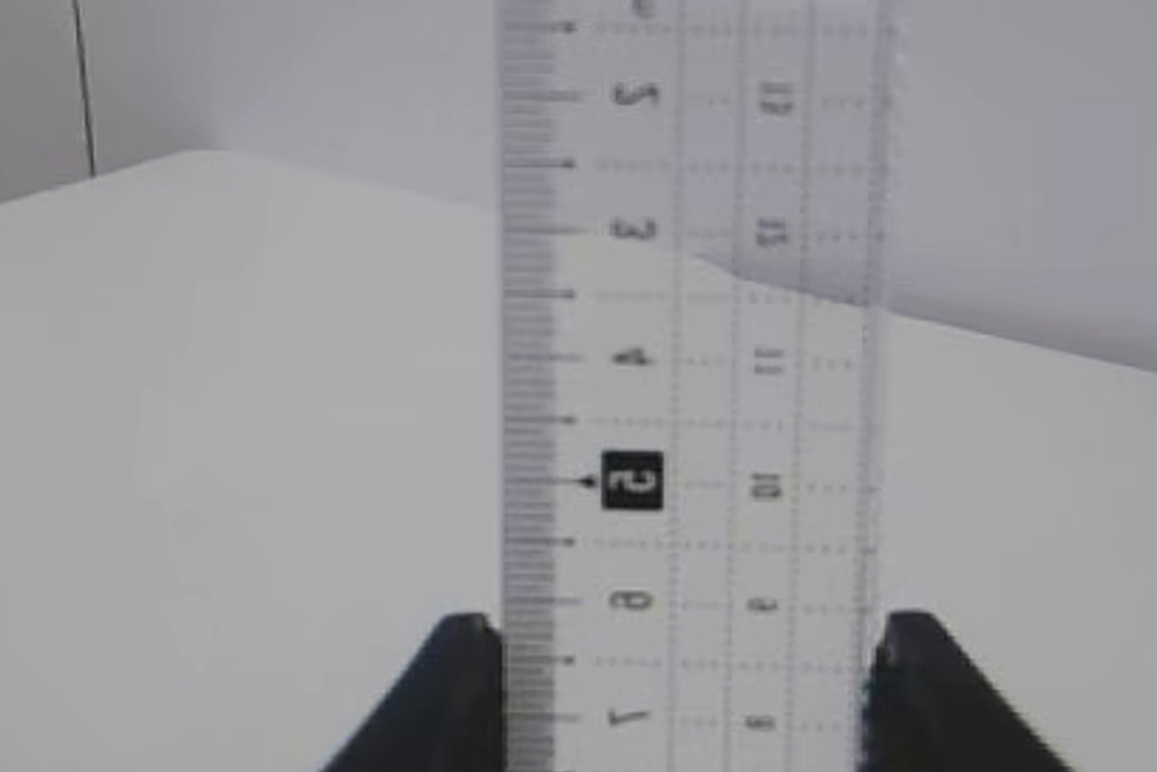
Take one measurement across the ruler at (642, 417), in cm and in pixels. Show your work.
Physical size ≈ 3.0 cm
Edges: (506, 417), (877, 417)
Size in pixels = 877 - 506 = 371 px
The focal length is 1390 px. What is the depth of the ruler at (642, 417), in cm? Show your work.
Depth = focal length · physical size / size in pixels = 1390 · 3.0 / 371 = 11.2 cm
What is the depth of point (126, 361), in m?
0.674
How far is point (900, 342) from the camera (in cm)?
77.2
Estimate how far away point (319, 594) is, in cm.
50.8
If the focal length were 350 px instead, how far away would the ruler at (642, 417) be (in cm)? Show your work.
Depth = focal length · physical size / size in pixels = 350 · 3.0 / 371 = 2.8 cm
